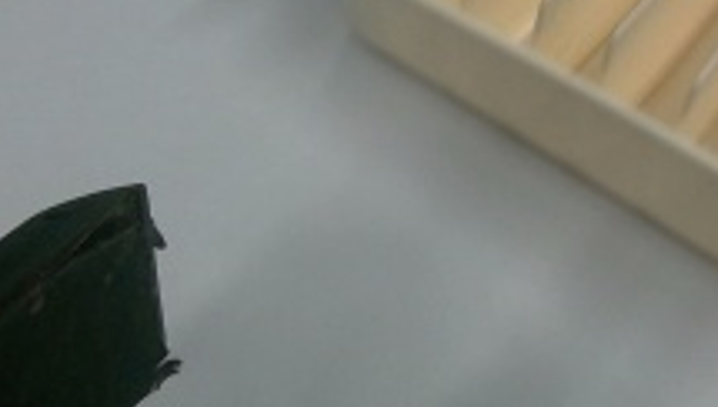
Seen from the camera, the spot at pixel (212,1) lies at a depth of 294 millimetres.
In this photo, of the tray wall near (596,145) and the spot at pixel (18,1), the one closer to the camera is the tray wall near (596,145).
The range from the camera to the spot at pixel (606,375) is 203 millimetres.
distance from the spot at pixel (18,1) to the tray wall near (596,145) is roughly 234 millimetres
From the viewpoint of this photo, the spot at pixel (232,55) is 278 millimetres away.
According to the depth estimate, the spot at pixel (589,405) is 199 millimetres from the camera.
